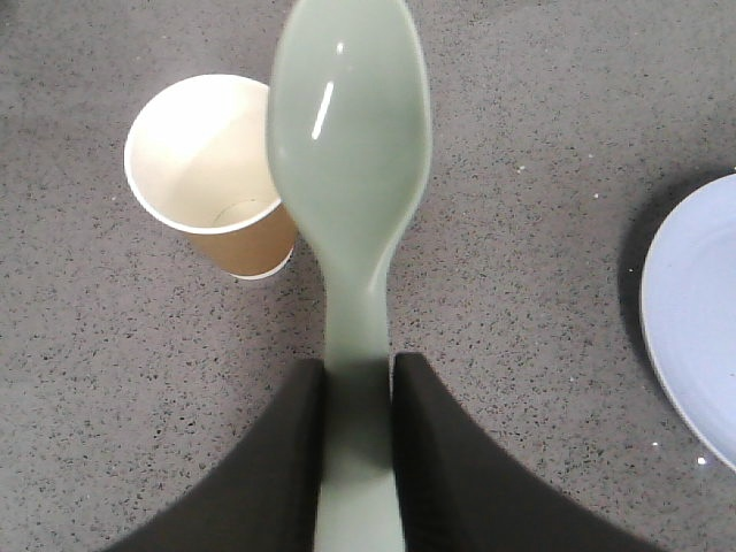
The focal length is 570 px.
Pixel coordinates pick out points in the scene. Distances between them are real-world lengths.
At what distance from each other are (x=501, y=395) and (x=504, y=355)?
2.5 cm

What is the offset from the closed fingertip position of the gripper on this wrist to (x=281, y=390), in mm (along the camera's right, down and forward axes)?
(-13, -5, -20)

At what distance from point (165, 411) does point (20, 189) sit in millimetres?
198

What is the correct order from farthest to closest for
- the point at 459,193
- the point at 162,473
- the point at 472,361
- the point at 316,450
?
the point at 459,193
the point at 472,361
the point at 162,473
the point at 316,450

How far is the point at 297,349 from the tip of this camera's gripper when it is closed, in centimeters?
25.7

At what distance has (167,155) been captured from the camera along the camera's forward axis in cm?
30.4

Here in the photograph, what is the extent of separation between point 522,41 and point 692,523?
0.362m

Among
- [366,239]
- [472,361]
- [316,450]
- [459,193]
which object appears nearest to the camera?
[316,450]

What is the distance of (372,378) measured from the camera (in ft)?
0.369

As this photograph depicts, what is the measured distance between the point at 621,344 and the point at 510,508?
13.89 inches

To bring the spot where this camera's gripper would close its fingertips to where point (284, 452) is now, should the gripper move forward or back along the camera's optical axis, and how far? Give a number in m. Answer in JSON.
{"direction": "back", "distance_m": 0.040}

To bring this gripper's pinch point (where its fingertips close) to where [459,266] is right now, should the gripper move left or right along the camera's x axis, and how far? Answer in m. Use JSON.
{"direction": "right", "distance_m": 0.072}

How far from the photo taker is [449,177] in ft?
1.381

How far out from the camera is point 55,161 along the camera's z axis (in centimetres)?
42.2

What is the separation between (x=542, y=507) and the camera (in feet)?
0.218

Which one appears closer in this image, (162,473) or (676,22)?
(162,473)

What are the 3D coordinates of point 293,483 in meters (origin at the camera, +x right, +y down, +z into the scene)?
(-0.008, 0.030, 0.073)

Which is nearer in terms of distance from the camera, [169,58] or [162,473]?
[162,473]

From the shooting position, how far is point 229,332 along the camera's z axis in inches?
14.80

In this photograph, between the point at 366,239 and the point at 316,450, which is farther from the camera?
the point at 366,239

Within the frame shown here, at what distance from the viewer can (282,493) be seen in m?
0.070

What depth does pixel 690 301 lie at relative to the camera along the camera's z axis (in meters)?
0.374

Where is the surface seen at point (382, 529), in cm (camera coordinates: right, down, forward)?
(0.5, 5.4, 11.0)

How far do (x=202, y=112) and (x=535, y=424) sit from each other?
0.896 feet

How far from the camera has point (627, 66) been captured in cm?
46.0

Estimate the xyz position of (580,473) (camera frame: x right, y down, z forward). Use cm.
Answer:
(13.8, 13.7, 35.2)

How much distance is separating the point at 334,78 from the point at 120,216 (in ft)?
1.031
